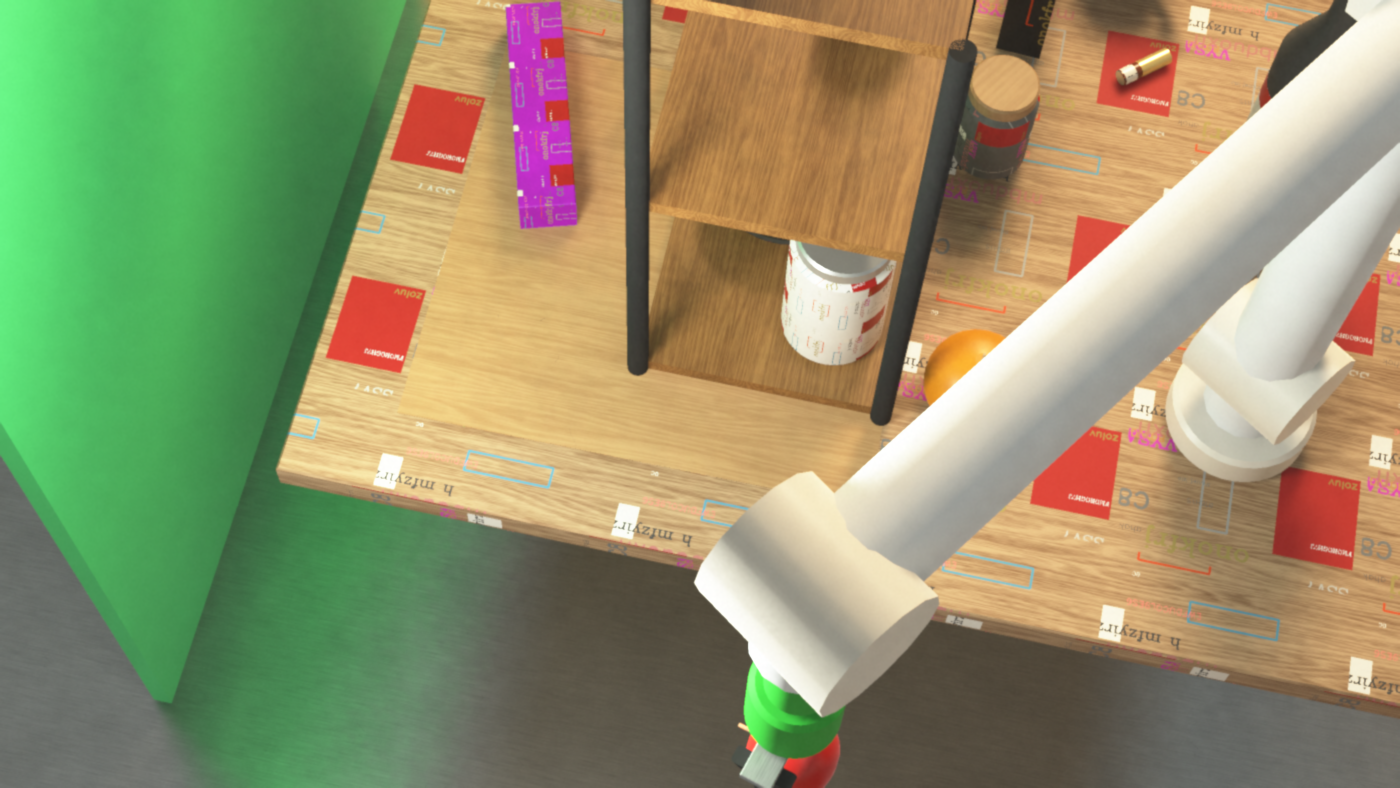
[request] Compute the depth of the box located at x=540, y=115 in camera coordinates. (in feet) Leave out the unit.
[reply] 6.2
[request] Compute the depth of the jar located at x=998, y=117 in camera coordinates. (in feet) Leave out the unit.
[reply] 6.0
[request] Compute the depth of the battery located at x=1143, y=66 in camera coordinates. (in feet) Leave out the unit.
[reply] 6.4
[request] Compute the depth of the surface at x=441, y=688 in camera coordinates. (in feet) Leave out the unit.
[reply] 8.1
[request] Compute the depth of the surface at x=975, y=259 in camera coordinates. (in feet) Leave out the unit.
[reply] 6.2
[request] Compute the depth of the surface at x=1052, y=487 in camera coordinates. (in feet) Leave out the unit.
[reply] 5.9
